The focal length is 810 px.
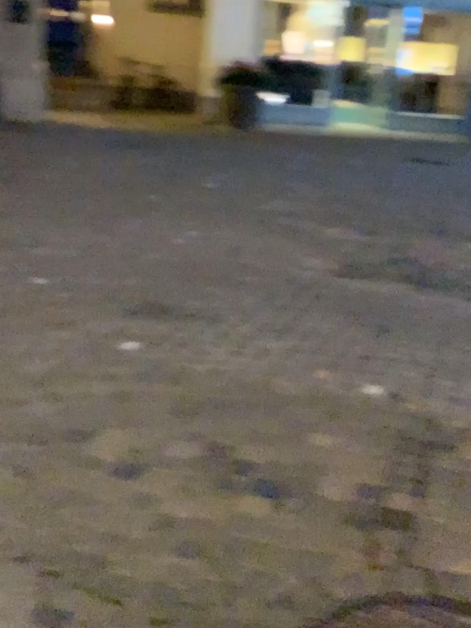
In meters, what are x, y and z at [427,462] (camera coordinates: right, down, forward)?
(0.64, 0.49, 2.74)

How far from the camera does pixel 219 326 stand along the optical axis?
3.80m

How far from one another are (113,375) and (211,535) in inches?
41.6

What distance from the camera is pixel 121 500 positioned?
240 centimetres

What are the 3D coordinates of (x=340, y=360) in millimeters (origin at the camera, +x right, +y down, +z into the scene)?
(453, 201, 3531)

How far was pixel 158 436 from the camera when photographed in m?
2.77

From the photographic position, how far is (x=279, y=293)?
4371 mm

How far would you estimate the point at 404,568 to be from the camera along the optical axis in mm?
2224

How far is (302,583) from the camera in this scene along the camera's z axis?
7.01ft

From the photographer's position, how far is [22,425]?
9.08ft

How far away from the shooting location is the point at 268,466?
265 cm

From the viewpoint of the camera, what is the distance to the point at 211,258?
4.88 m

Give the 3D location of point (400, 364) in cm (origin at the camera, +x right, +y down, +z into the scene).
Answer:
(72, 22, 355)
